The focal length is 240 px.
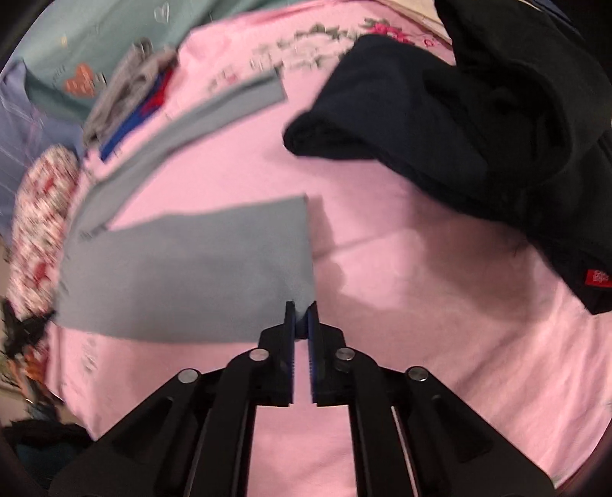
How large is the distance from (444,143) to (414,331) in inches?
4.10

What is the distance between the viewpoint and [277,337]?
9.1cm

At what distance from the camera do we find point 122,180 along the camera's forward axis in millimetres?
307

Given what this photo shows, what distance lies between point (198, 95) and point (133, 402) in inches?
16.76

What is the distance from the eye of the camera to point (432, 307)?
0.111m

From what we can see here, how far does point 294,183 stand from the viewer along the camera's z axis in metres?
0.175

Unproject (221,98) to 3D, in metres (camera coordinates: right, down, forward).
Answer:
(-0.110, -0.203, 0.257)

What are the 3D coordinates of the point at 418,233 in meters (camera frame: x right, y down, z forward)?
(0.069, -0.009, 0.130)

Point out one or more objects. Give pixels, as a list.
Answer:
- red tag (596, 275)

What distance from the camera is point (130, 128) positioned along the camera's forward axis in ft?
1.111

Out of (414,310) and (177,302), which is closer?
(414,310)

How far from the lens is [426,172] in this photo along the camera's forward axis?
0.368 ft

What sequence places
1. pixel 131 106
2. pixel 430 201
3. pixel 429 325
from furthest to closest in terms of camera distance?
pixel 131 106 → pixel 430 201 → pixel 429 325

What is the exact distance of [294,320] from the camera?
0.353 feet

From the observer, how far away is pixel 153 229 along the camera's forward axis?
21.5cm

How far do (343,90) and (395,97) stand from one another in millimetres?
45

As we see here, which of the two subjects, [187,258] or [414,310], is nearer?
[414,310]

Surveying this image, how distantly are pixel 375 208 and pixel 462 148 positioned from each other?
0.226ft
